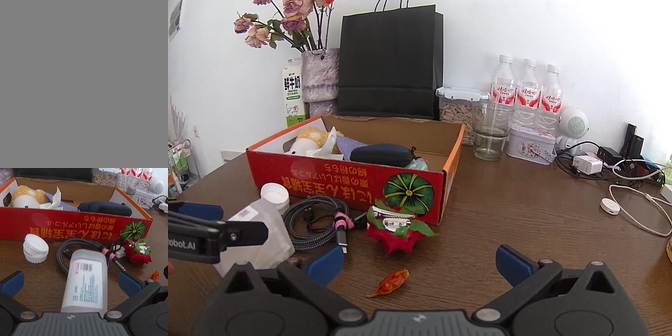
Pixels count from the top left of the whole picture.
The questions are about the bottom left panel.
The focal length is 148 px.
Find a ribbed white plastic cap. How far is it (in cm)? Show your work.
Position in the image: (35, 248)
Edge pixels: (30, 262), (39, 236)
Span in the image = sqrt((39 - 30)**2 + (262 - 236)**2) = 28 px
True span ~ 4.4 cm
Depth = focal length * true span / span in the image = 148 * 4.4 / 28 = 23.3 cm
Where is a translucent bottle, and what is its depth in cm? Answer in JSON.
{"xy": [85, 281], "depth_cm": 13.2}
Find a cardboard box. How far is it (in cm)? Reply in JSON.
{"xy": [64, 226], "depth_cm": 25.6}
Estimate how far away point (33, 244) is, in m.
0.217
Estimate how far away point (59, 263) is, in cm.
21.9
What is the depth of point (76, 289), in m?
0.127
